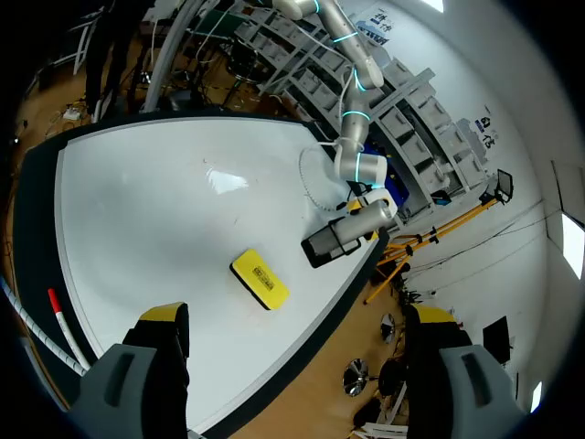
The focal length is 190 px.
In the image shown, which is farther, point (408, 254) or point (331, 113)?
point (331, 113)

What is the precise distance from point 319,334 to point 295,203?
32.3 centimetres

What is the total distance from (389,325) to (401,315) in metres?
0.46

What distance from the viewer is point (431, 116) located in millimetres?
1299

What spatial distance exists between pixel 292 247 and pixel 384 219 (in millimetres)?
206

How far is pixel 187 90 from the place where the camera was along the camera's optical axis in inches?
36.26

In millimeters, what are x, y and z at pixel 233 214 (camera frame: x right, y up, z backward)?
(-125, 19, -365)

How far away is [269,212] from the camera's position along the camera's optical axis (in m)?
0.43

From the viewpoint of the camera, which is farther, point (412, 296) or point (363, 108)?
point (412, 296)

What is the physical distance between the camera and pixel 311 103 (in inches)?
79.15

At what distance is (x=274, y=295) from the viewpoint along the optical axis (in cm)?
31.5

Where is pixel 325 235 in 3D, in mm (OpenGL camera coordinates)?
(61, -24, -404)

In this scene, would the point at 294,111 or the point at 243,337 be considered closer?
the point at 243,337

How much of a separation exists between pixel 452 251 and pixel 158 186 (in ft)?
9.32

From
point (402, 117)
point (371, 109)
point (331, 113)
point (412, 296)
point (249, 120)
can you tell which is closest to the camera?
point (249, 120)

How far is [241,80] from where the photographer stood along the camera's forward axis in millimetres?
1205

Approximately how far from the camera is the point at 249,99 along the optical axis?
75.32 inches

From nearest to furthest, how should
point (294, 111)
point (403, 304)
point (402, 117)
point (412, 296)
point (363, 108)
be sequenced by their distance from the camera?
1. point (363, 108)
2. point (402, 117)
3. point (294, 111)
4. point (403, 304)
5. point (412, 296)

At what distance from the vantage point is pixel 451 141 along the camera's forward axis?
1269 millimetres

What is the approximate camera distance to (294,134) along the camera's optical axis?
2.207 ft

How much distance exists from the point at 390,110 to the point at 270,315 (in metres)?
1.95

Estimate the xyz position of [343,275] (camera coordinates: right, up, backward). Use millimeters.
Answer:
(123, -138, -492)

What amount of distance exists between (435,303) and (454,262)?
0.74m
